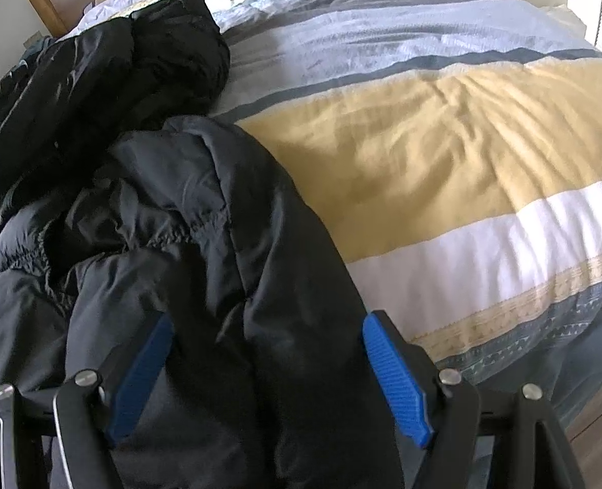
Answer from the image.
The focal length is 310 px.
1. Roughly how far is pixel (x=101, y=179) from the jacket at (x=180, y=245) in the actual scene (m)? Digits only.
0.112
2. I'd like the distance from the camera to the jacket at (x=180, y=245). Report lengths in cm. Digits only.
16.0
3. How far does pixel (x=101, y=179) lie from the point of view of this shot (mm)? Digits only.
204
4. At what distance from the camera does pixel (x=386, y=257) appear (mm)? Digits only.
181
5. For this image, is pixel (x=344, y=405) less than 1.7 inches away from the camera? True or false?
false
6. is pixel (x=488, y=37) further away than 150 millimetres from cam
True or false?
true
